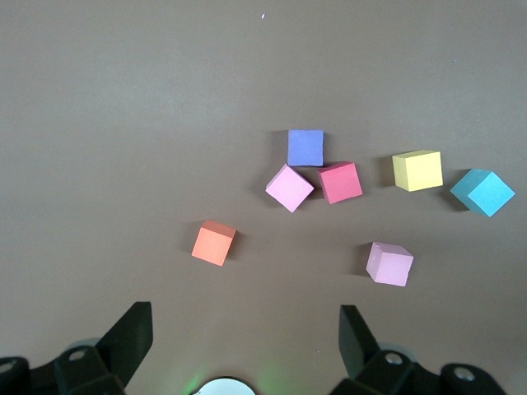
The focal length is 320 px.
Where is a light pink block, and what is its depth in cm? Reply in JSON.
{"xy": [390, 261], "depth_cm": 59.5}
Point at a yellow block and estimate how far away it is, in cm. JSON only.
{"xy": [417, 170], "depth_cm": 55.6}
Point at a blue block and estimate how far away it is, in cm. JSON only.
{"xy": [482, 191], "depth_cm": 55.9}
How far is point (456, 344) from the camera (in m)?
0.691
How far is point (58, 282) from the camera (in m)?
0.684
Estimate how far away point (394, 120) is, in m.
0.602
